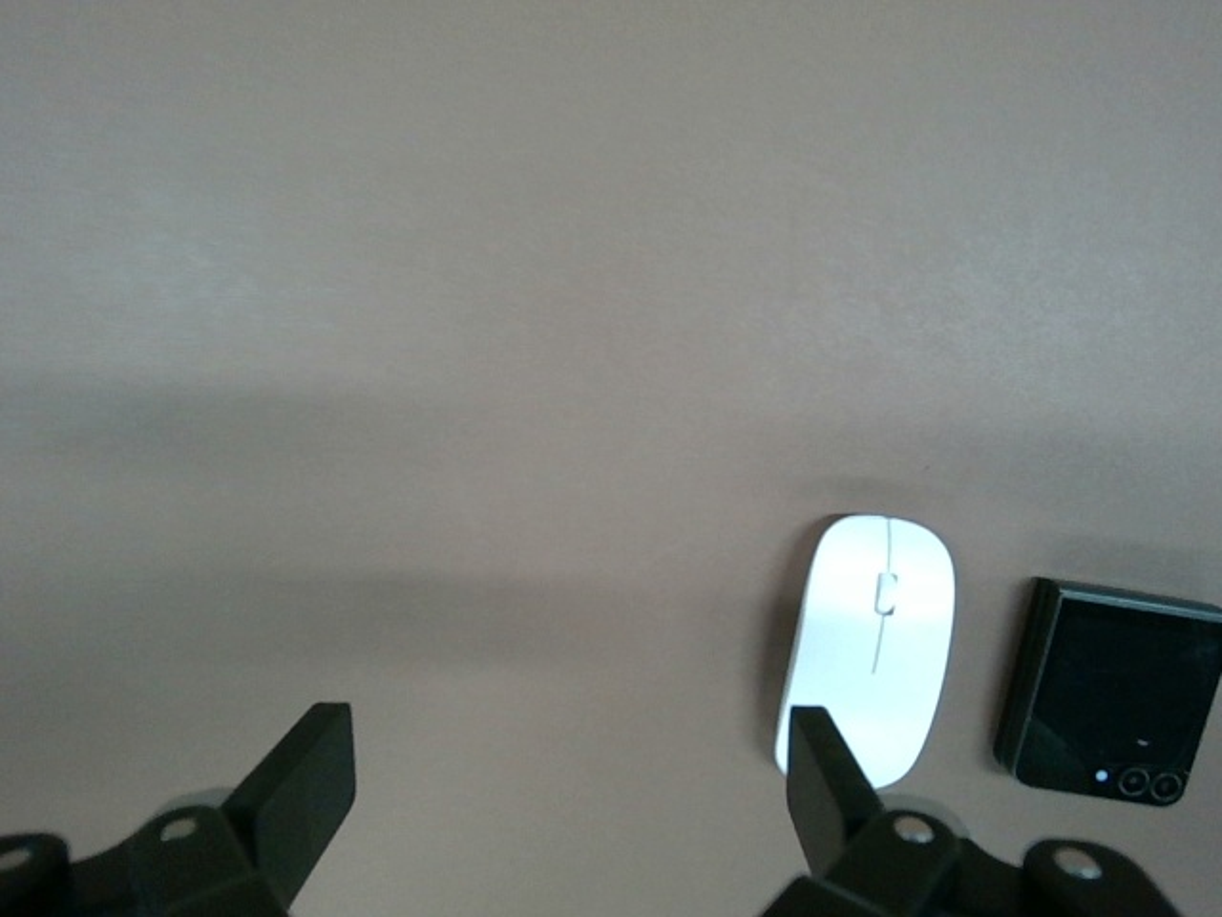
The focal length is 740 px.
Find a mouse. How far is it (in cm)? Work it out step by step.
Pixel: (871, 640)
Endpoints: (795, 636), (945, 666)
Apparent size = sqrt((945 - 795)^2 + (666 - 636)^2) = 153 px
Real size ≈ 5.8 cm
Distance from the camera = focal length * real size / apparent size = 740 * 5.8 / 153 = 28.1 cm
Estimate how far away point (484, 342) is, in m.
0.280
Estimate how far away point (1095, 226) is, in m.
0.275
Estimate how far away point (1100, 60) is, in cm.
26.7
